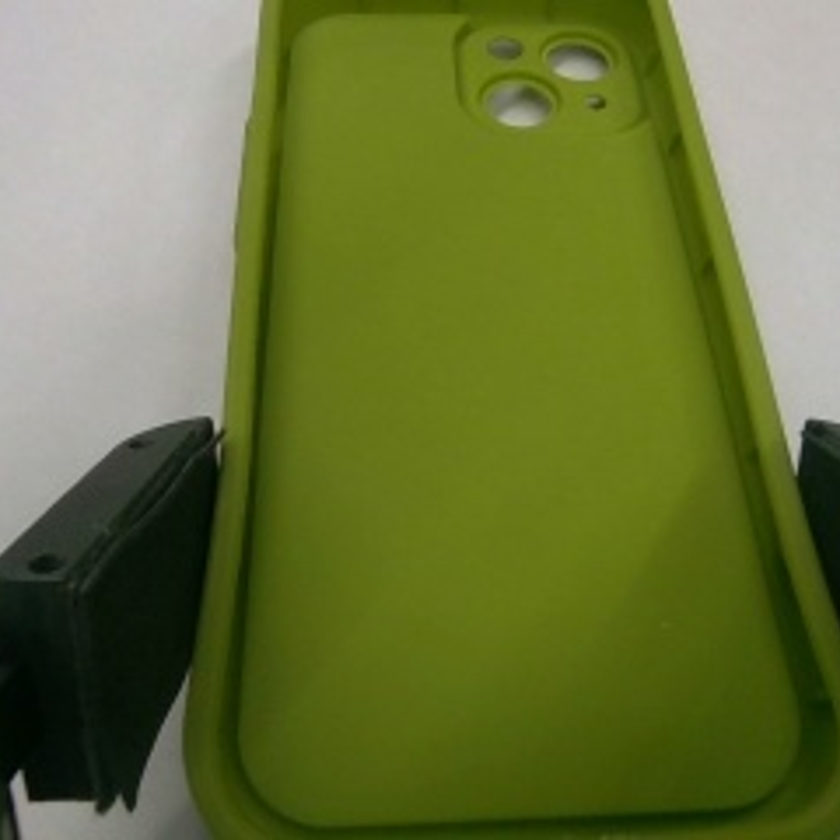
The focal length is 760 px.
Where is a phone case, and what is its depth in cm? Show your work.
Location: (523, 652)
Opposite edges: (225, 418), (778, 418)
Size in pixels = 778 - 225 = 553 px
Actual size ≈ 6.7 cm
Distance = focal length · actual size / size in pixels = 760 · 6.7 / 553 = 9.2 cm
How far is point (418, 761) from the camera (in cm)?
8.0
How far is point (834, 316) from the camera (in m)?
0.125
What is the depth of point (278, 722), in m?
0.081
